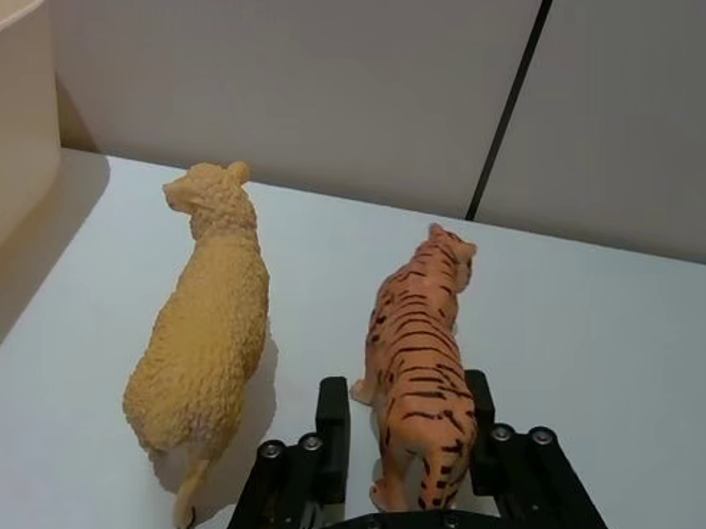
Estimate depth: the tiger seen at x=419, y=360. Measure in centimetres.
The camera is 15.7 cm from the tiger seen at x=419, y=360.
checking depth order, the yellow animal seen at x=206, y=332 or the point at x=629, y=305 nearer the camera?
Going with the yellow animal seen at x=206, y=332.
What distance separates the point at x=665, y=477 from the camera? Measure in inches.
That's 8.1 in.
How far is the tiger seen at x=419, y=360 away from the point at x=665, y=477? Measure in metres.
My estimate is 0.126 m.
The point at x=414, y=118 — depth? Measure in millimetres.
Depth: 286 mm.
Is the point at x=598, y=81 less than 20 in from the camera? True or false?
true
